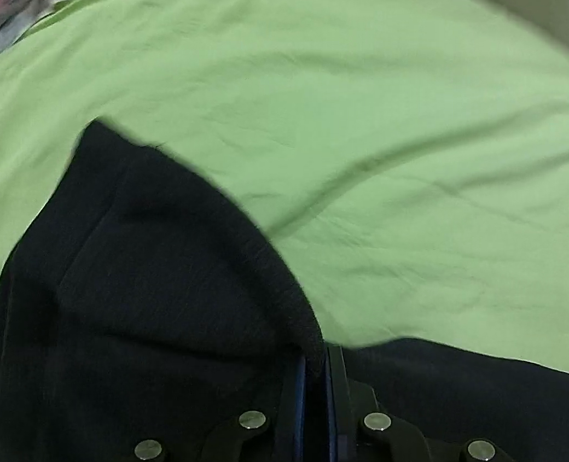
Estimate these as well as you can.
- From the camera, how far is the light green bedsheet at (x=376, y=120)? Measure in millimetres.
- 244 mm
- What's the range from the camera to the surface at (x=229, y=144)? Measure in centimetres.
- 24.2 cm
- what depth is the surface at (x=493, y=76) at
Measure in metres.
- 0.278 m
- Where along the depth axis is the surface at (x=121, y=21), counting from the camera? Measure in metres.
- 0.263 m
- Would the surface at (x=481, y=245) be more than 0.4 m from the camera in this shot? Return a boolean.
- false
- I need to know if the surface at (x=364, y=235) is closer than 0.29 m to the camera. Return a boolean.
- true
